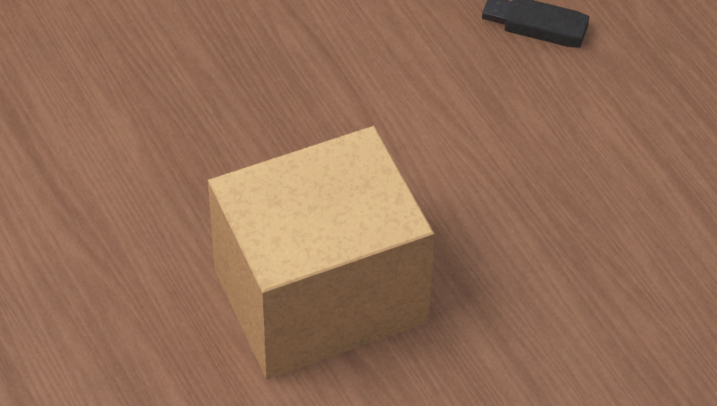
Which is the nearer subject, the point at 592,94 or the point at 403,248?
the point at 403,248

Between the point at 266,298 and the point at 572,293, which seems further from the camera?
the point at 572,293

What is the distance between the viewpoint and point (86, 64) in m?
0.981

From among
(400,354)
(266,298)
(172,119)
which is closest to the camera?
(266,298)

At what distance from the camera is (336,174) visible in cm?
86.0

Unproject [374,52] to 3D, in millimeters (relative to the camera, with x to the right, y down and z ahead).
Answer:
(8, -71, 987)

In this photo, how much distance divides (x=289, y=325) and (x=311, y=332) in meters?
0.015

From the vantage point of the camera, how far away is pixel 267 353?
86.1cm

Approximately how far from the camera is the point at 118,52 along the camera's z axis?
0.986m

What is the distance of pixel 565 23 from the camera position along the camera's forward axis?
98.7 centimetres

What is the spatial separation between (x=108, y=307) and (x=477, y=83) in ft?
0.681

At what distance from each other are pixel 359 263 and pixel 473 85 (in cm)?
16.8

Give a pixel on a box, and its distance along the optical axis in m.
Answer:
[321,250], 0.836 m

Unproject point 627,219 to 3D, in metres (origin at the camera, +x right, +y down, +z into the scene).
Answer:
(0.120, 0.007, 0.930)

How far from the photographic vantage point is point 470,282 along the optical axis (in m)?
0.908

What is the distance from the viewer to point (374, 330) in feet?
2.891

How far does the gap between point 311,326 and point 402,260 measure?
48mm

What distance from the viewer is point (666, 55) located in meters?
0.988
